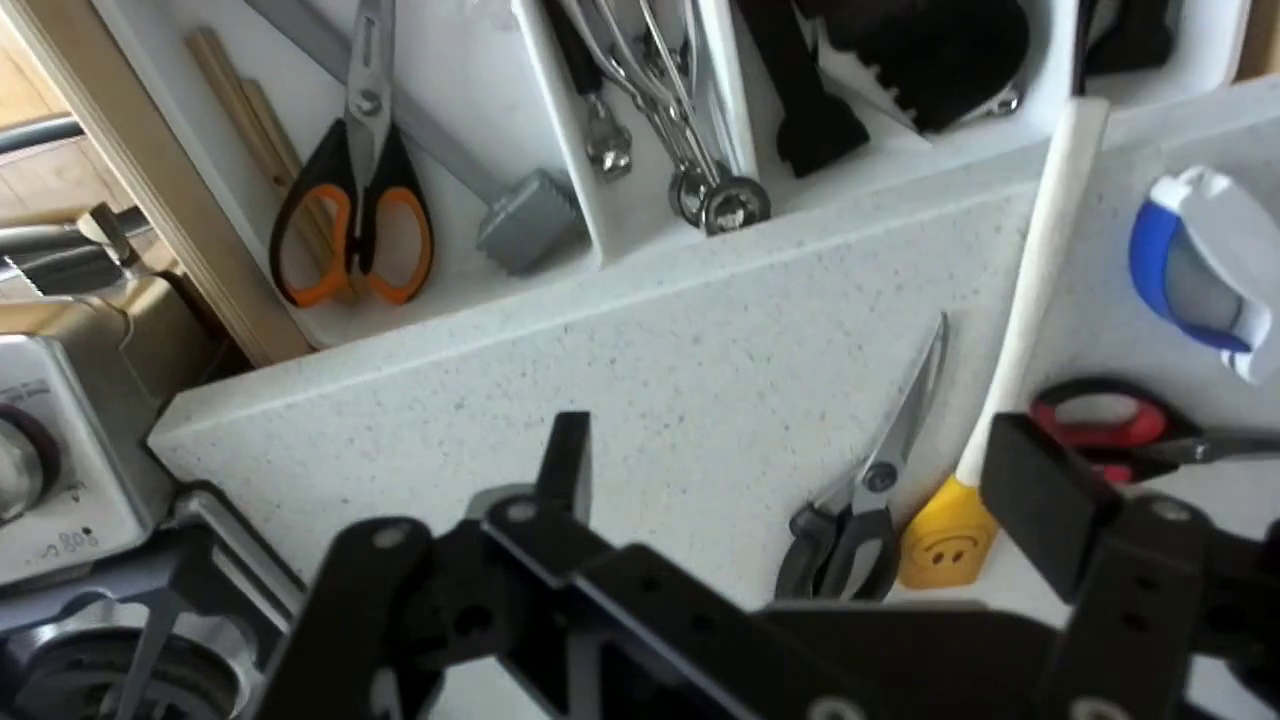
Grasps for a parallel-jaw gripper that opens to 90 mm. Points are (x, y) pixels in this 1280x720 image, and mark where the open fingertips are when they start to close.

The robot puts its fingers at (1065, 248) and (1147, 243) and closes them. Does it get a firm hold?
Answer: No

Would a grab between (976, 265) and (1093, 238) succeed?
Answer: Yes

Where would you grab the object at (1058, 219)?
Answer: [[995, 263], [1071, 255]]

